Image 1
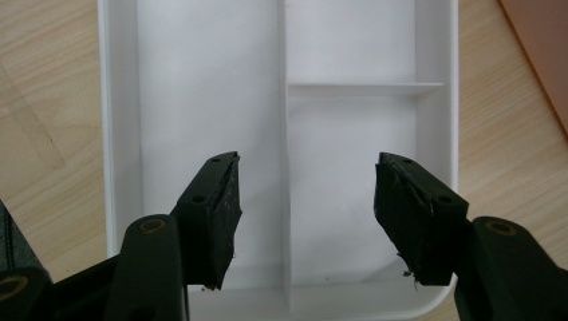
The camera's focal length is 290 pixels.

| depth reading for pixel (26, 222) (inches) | 5.7 |
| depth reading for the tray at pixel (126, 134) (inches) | 5.2 |
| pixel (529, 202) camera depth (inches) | 6.6 |
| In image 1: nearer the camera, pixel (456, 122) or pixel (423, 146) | pixel (456, 122) |
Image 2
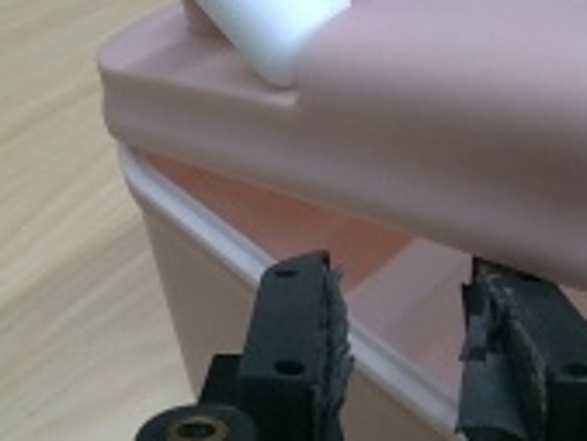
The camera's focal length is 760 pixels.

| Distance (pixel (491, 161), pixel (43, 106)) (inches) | 14.1 |
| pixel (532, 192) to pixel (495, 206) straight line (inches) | 0.2 |
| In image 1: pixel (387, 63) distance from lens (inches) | 6.2 |
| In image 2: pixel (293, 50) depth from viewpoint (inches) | 5.1 |
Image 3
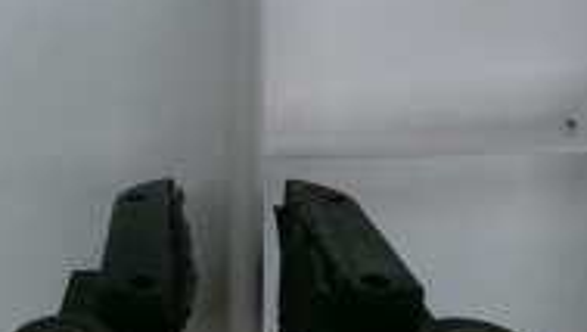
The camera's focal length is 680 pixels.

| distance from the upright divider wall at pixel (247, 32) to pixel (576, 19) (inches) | 2.4 |
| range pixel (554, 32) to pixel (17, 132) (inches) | 3.8 |
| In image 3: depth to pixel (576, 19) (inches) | 5.2 |
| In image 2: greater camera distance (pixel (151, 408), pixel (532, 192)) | pixel (151, 408) |
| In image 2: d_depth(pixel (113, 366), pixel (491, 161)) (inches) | 7.8 |
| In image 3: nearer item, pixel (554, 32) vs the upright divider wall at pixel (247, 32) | upright divider wall at pixel (247, 32) |
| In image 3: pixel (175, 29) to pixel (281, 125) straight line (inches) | 1.0 |
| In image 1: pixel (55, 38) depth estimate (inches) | 5.6 |
